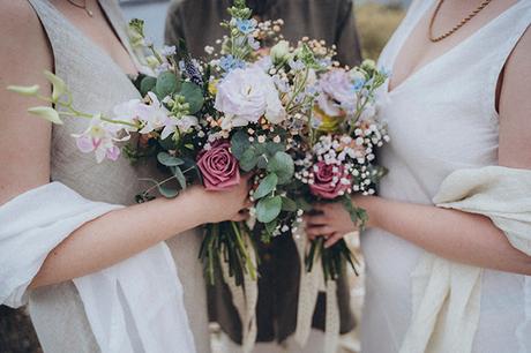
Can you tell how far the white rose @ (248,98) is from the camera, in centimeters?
Close to 76 centimeters.
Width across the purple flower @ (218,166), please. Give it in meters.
0.06 meters
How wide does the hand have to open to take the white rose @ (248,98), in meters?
I'd put it at 0.08 meters.
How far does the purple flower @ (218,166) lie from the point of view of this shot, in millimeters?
Approximately 805 millimeters.
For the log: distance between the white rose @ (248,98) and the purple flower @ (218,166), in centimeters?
Around 10 centimeters, point to point.
